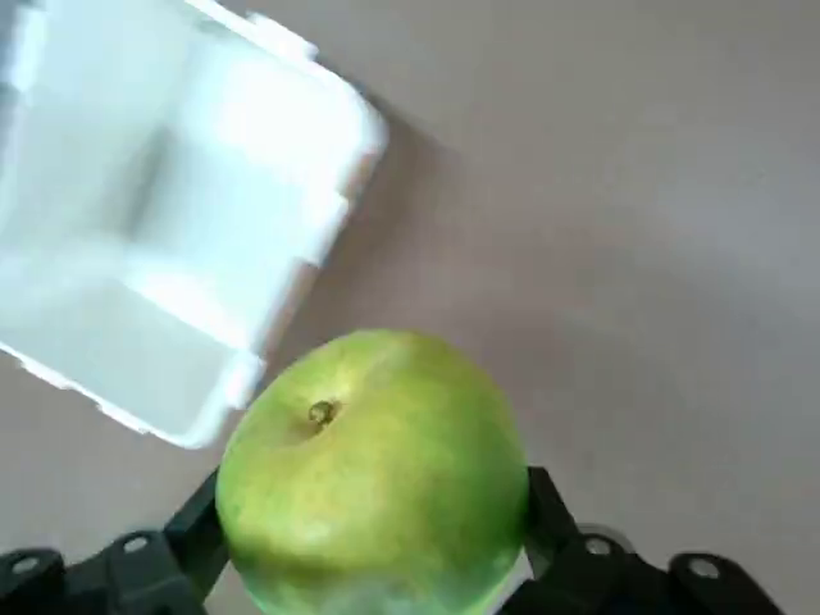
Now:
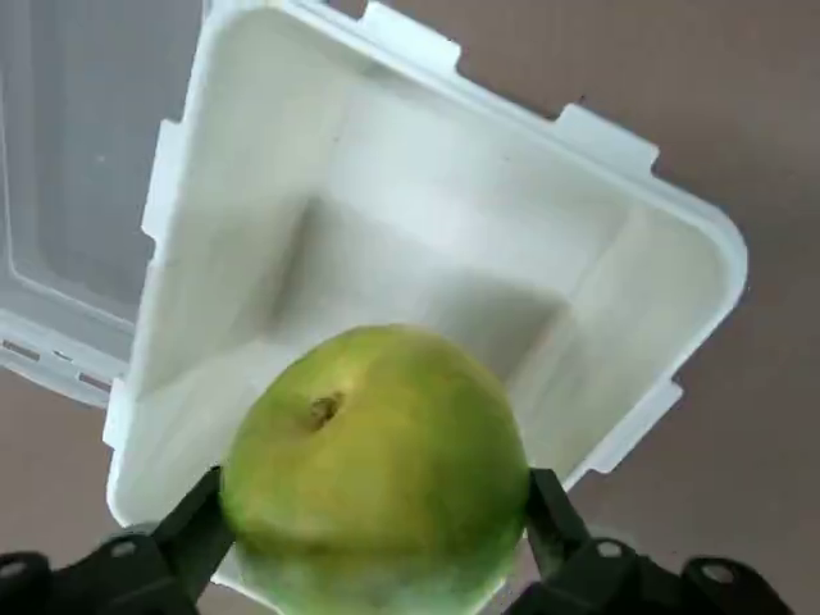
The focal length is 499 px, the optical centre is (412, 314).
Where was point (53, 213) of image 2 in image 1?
out of view
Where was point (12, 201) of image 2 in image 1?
out of view
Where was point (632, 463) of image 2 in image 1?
hidden
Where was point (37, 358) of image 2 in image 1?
out of view
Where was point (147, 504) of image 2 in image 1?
[40, 342]
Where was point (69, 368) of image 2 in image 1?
out of view
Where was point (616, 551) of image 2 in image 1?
on the gripper
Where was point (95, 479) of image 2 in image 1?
out of view
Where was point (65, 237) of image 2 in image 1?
out of view
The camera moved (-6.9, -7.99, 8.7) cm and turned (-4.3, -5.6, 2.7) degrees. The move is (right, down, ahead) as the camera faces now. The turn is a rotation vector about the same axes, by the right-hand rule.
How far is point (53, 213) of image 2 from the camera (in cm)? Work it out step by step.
Match in image 1: out of view, so can't triangulate
Depth ~ 27.9 cm
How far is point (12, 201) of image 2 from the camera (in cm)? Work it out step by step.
Match in image 1: out of view, so can't triangulate
Depth ~ 28.2 cm
